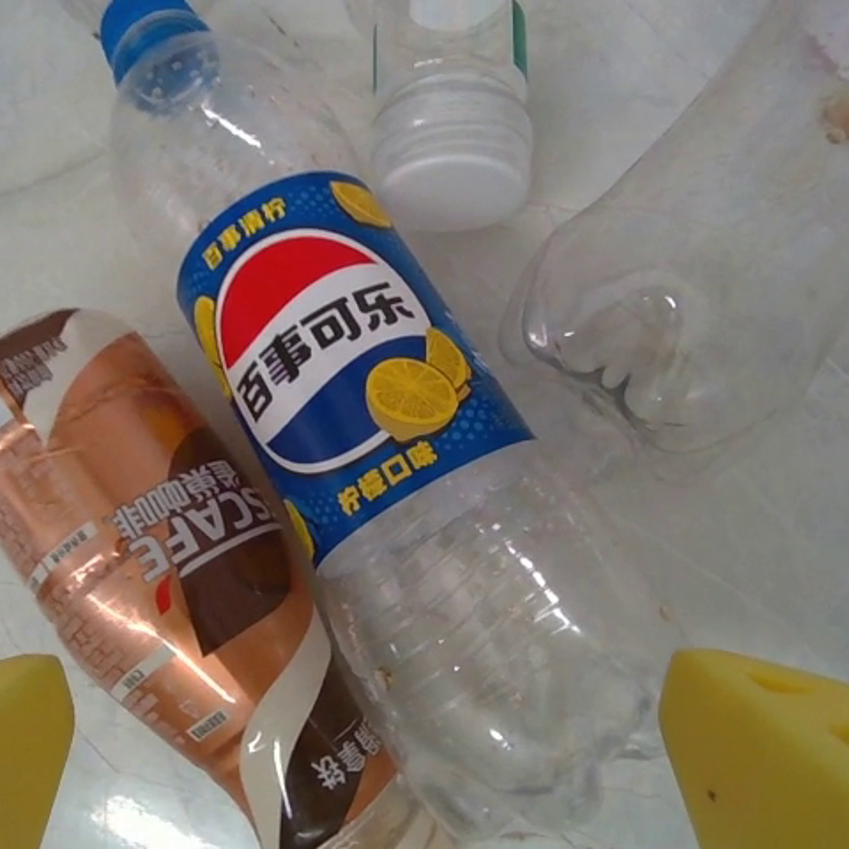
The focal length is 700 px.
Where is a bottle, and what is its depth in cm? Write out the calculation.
Location: (145, 547)
Opposite edges: (94, 678), (285, 551)
Size in the image = √((285 - 94)² + (678 - 551)²) = 229 px
True size ≈ 5.1 cm
Distance = focal length × true size / size in the image = 700 × 5.1 / 229 = 15.6 cm
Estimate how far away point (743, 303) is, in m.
0.129
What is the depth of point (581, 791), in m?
0.125
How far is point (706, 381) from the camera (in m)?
0.131
